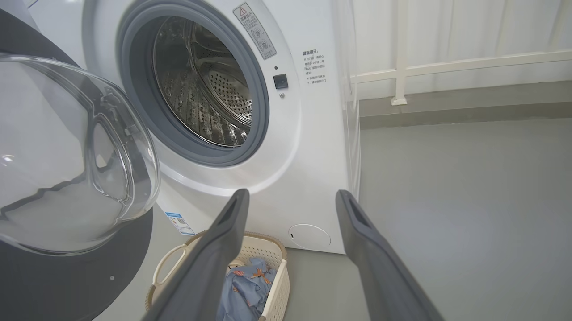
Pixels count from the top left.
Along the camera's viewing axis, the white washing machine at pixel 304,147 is 39 cm out.
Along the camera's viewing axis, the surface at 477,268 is 45 cm out.
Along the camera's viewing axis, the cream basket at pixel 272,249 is 50 cm out.
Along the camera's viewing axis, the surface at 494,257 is 46 cm out.
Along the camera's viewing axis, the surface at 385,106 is 103 cm out.
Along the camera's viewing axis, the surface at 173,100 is 57 cm out.
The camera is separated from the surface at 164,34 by 47 cm.
